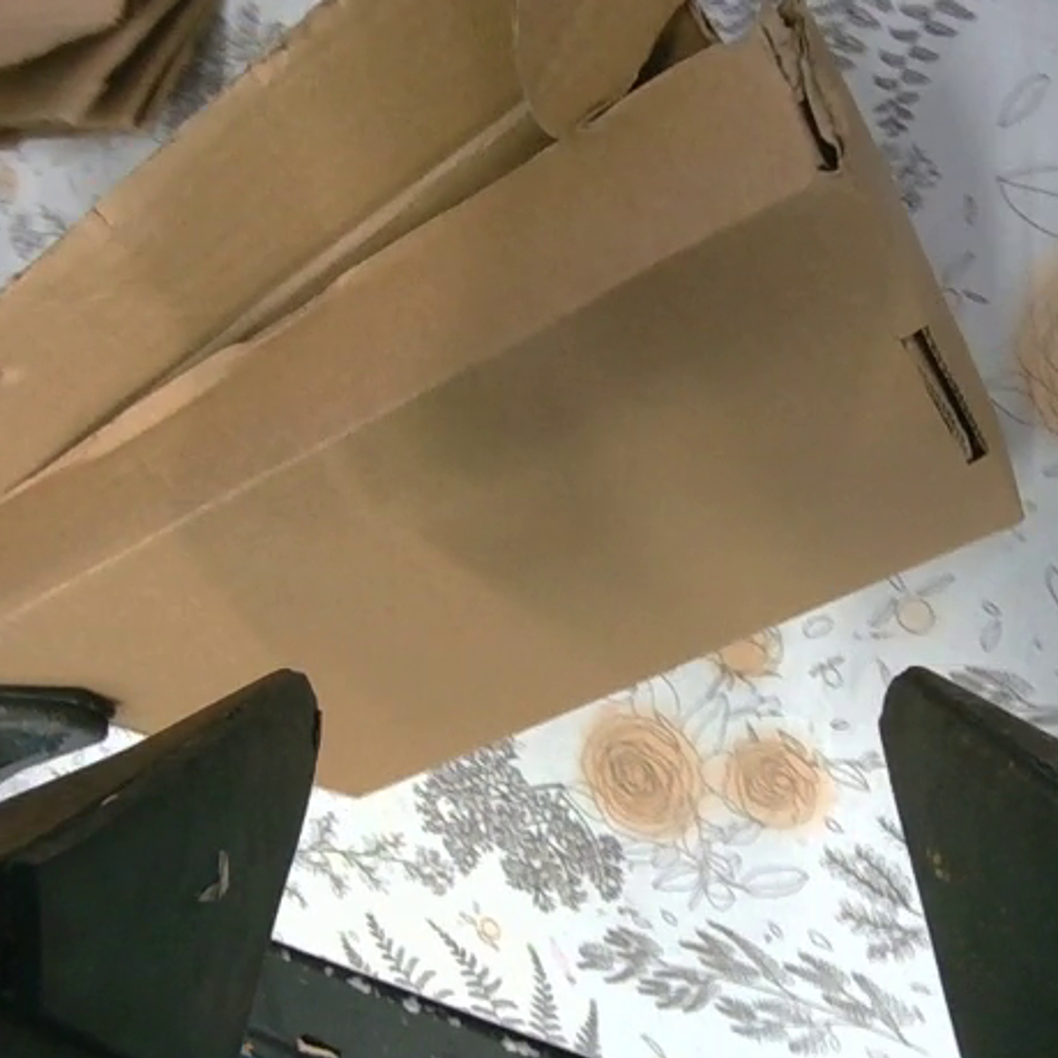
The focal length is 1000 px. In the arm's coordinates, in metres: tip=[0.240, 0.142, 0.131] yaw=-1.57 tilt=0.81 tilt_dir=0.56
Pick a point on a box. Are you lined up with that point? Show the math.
Box: pixel (441, 427)
Going straight down, the gripper lands at: (776, 580)
Offset right in the picture ≈ -0.029 m
Offset up in the picture ≈ 0.037 m
Picture right, in the arm's axes = (cos(yaw), sin(yaw)) = (cos(-1.57), sin(-1.57)) = (0.001, -1.000)
Picture up, in the arm's axes = (-sin(yaw), cos(yaw)) = (1.000, 0.001)
Move = offset right × picture right + offset up × picture up = -0.029 × (0.001, -1.000) + 0.037 × (1.000, 0.001) = (0.037, 0.029) m
New position = tip + move = (0.240, 0.142) + (0.037, 0.029) = (0.277, 0.171) m
Distance to move = √(0.037² + 0.029²) = 0.047 m
Lined up (within 0.02 m)? 0.047 ≥ 0.02, so no
